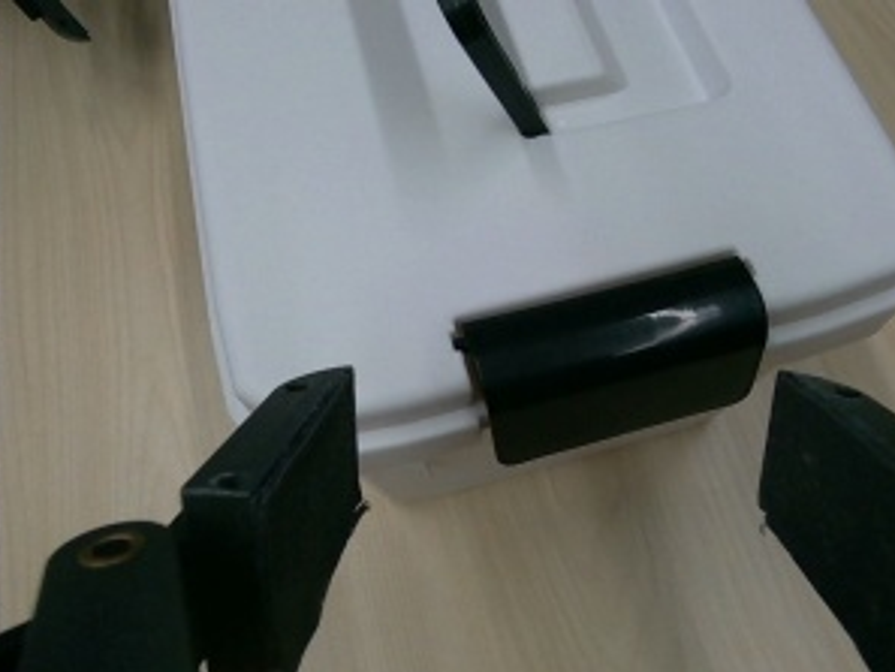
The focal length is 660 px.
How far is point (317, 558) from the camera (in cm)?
8.3
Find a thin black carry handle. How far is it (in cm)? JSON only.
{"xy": [489, 67], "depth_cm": 14.7}
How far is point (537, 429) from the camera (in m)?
0.154
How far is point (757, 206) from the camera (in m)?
0.160
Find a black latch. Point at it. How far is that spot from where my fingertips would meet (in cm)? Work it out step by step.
Where the fingertips would meet: at (547, 412), depth ~ 11.2 cm
Black latch: at (607, 363), depth ~ 14.7 cm
Ahead = object depth - fingertip depth = 14.7 - 11.2 = 3.5 cm
Right of the fingertips ~ 1.6 cm
Down from the fingertips ~ -0.8 cm
Total distance = sqrt(ahead**2 + right**2 + down**2) = sqrt(3.5**2 + 1.6**2 + (-0.8)**2) = 3.9 cm
